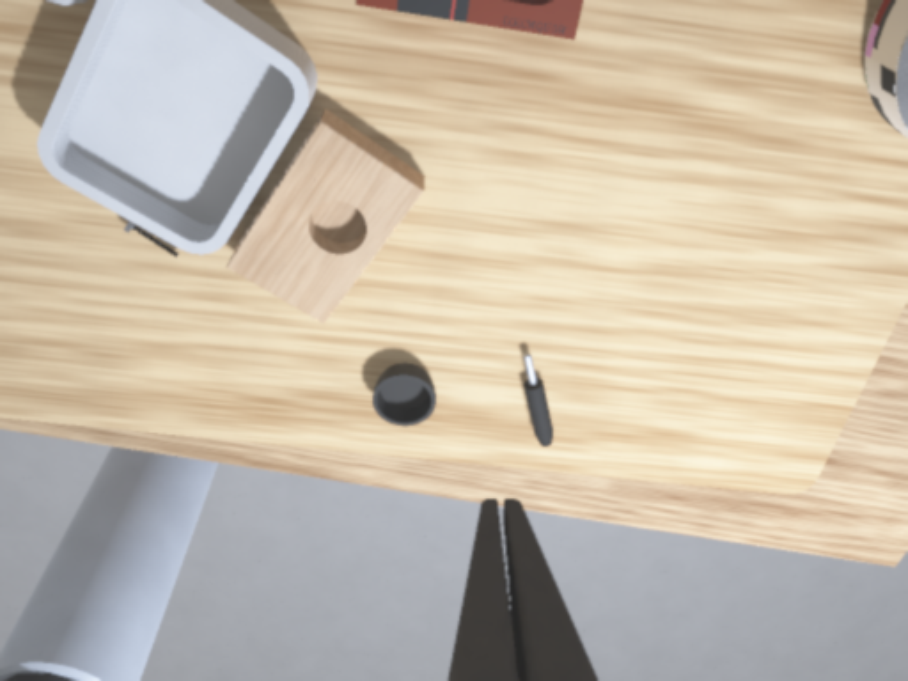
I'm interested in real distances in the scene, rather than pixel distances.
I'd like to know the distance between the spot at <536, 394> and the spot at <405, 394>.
6.5 centimeters
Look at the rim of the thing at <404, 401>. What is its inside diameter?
2.7 centimeters
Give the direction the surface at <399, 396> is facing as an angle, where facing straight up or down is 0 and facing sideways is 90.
1 deg
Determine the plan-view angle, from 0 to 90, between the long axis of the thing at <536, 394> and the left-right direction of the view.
77 deg
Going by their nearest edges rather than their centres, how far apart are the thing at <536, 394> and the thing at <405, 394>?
4.3 centimeters
